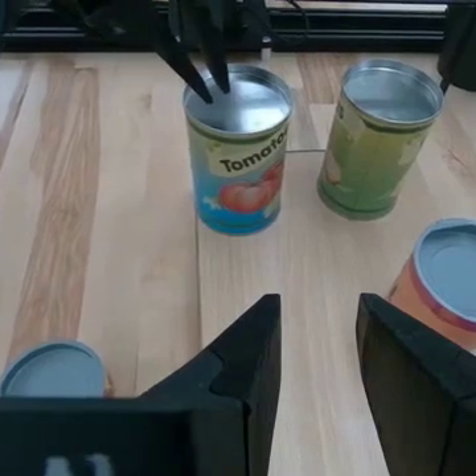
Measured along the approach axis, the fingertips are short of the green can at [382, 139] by 18.3cm.
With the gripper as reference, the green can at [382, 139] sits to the right.
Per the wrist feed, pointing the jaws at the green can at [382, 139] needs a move up.
